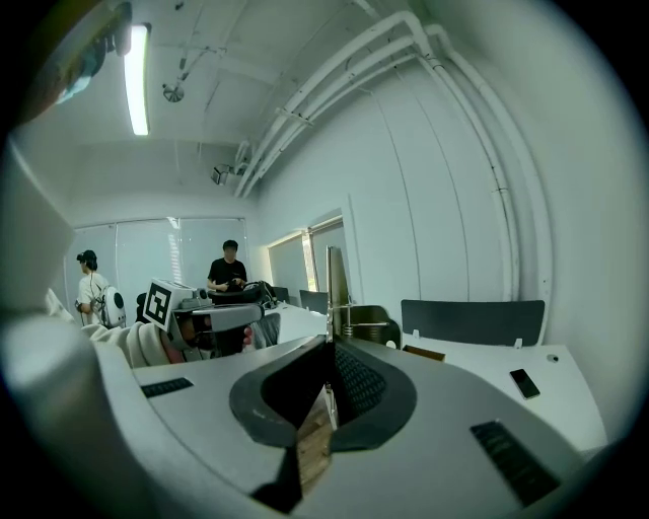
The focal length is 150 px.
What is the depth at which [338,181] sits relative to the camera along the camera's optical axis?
4.408ft

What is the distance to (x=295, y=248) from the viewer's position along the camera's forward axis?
217.4 centimetres

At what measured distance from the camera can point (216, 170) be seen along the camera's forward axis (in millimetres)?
2152

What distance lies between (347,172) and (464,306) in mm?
1332

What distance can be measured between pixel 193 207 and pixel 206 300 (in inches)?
120.76

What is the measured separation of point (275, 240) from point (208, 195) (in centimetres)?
164.2

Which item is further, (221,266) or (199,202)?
(199,202)

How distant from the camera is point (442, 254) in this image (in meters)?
0.806

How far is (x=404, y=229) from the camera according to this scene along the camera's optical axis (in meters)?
0.970

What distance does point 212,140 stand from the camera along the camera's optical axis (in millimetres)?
1951

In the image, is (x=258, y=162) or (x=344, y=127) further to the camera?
(x=258, y=162)

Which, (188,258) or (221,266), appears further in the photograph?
(188,258)

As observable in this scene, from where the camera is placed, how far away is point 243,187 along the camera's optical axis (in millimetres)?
2486

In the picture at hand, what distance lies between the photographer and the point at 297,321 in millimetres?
1400

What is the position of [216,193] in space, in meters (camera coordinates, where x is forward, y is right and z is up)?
(2.378, -2.083, 1.269)

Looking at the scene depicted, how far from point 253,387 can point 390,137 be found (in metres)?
1.429

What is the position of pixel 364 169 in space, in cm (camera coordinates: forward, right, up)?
(113.7, 30.9, 74.9)
